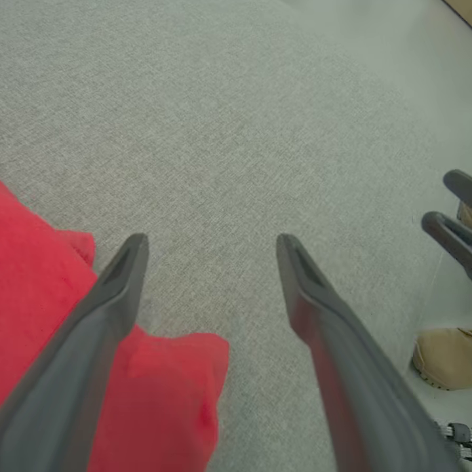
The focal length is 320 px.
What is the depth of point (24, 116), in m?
0.205
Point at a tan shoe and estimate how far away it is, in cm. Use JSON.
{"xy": [452, 362], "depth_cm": 55.3}
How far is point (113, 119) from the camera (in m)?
0.223
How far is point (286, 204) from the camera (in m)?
0.232
